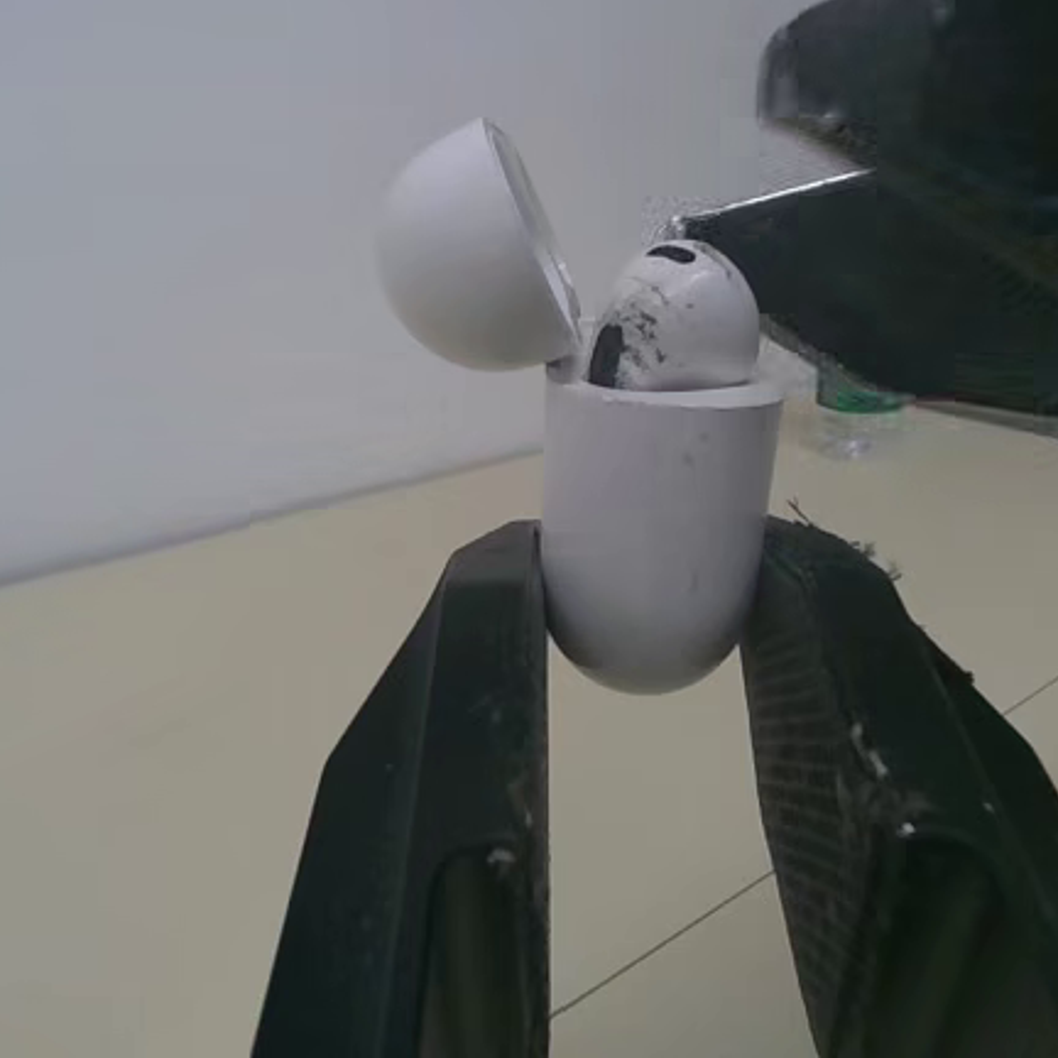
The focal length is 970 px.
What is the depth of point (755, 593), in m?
0.09
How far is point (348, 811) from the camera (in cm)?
6.3
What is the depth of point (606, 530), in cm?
8.1
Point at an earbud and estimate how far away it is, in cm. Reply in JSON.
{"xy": [679, 322], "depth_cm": 7.9}
